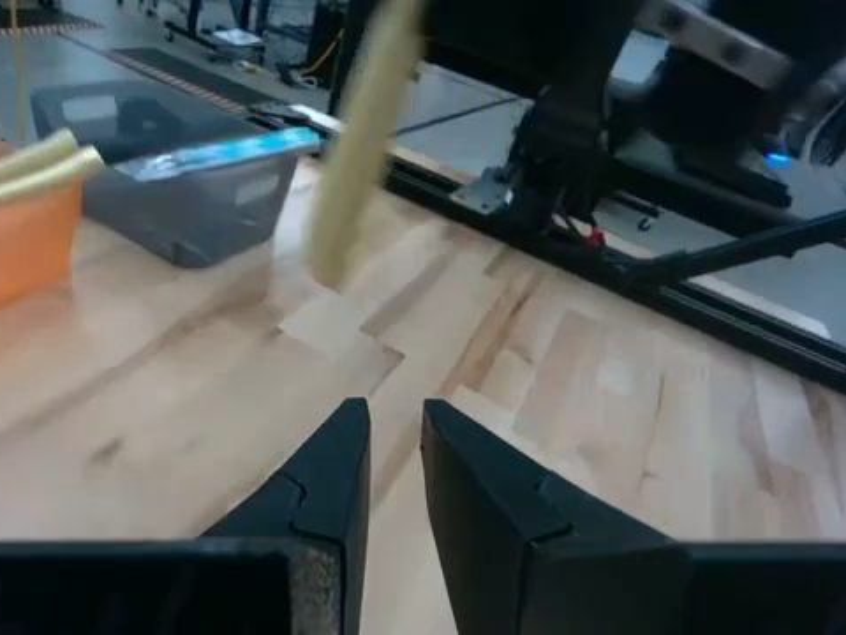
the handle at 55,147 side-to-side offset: Left 0.20 meters
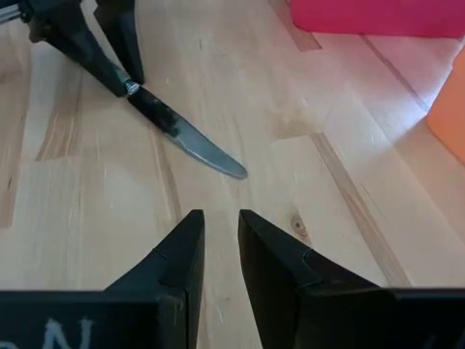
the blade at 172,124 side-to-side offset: Left 0.03 meters
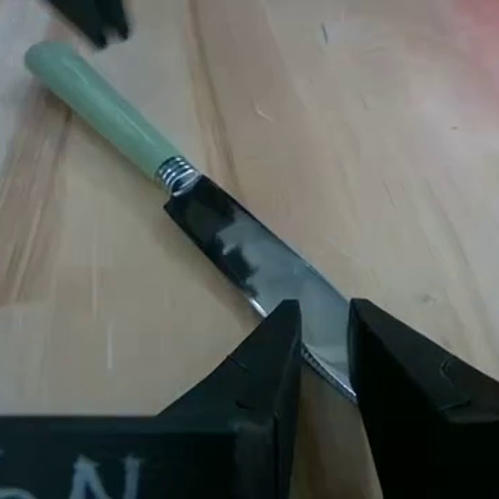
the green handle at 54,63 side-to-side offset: Left 0.09 meters
